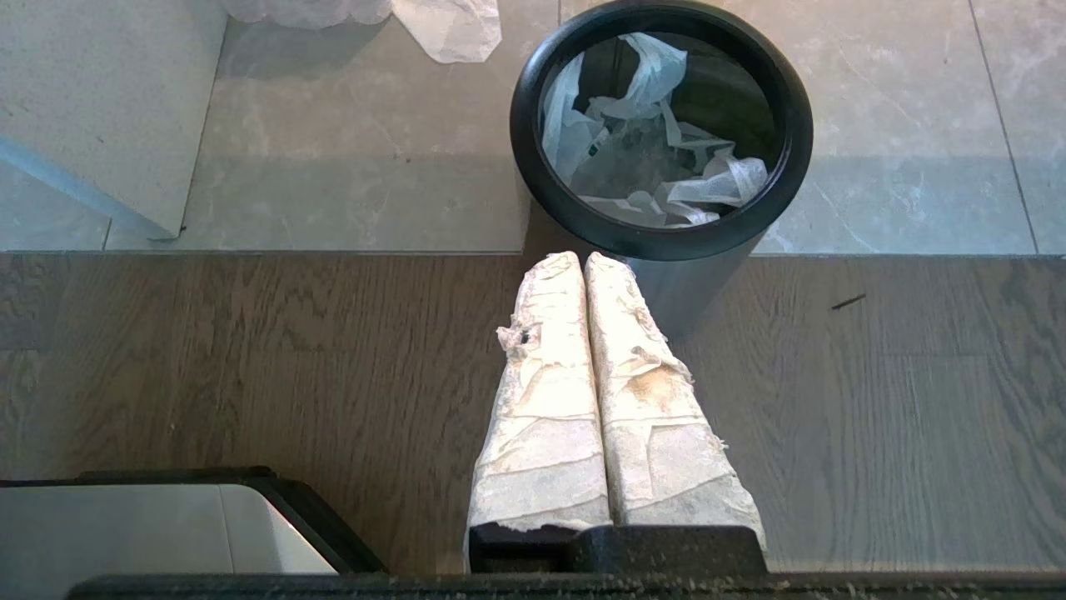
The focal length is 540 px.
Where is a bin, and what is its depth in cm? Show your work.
Pixel: (742, 101)
Endpoints: (521, 72), (776, 218)
Apparent span = sqrt((776 - 521)^2 + (218 - 72)^2) = 294 px
Actual span: about 21.6 cm
Distance = focal length * actual span / apparent span = 540 * 21.6 / 294 = 39.7 cm
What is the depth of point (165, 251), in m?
0.75
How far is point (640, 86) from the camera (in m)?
0.43
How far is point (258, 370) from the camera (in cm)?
69.7
